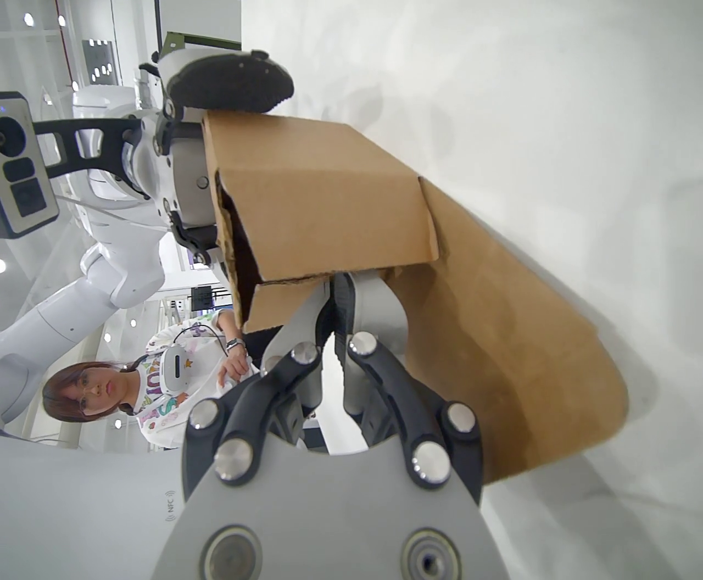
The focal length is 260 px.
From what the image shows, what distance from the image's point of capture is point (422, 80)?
0.327 feet

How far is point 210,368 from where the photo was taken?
2.710 ft

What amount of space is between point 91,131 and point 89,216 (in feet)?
0.482

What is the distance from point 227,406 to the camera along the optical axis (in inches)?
2.75

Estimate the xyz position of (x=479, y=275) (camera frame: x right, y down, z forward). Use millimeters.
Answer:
(45, 0, 89)

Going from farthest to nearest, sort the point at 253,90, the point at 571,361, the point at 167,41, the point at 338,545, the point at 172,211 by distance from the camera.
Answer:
the point at 167,41, the point at 172,211, the point at 253,90, the point at 571,361, the point at 338,545

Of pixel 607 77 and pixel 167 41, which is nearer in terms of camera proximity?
pixel 607 77

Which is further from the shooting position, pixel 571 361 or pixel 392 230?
pixel 392 230

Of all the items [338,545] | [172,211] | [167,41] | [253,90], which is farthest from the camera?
[167,41]

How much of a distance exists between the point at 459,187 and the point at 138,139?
0.204 meters

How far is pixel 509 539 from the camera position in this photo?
0.089 metres

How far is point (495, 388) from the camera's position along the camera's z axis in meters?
0.086

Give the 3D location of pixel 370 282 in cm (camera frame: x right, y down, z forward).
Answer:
(0.9, 0.2, 9.9)

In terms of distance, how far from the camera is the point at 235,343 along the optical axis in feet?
2.744

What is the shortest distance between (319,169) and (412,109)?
5.0 centimetres

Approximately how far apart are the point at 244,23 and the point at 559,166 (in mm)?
541

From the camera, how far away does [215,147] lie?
94 millimetres

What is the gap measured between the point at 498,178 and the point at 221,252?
0.559ft

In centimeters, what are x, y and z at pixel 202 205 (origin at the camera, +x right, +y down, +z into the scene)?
(-9.8, -4.7, 17.4)

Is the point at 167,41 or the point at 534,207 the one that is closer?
the point at 534,207

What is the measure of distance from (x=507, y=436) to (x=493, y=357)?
2.8cm

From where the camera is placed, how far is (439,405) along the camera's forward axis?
0.235 feet

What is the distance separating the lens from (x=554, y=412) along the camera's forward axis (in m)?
0.070
